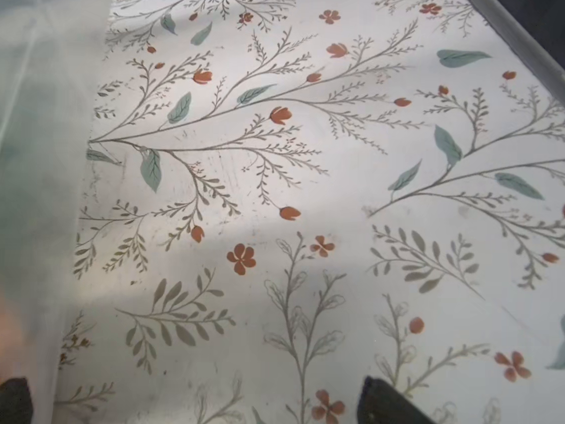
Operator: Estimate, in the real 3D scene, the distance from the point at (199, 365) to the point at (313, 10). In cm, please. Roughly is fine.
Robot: From the point at (199, 365) to the point at (313, 10) it is 28 cm.
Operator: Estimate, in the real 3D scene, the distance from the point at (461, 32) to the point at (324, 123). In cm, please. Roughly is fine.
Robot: From the point at (461, 32) to the point at (324, 123) it is 13 cm.
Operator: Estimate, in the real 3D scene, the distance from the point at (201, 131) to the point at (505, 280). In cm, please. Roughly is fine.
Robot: From the point at (201, 131) to the point at (505, 280) it is 19 cm.
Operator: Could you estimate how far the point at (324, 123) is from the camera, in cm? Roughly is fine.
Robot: The depth at the point at (324, 123) is 24 cm.
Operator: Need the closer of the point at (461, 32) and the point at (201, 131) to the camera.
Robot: Comparing how far the point at (461, 32) and the point at (201, 131) are from the camera, the nearer is the point at (201, 131).
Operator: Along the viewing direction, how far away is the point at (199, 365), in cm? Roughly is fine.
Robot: Looking through the camera, the point at (199, 365) is about 17 cm away.
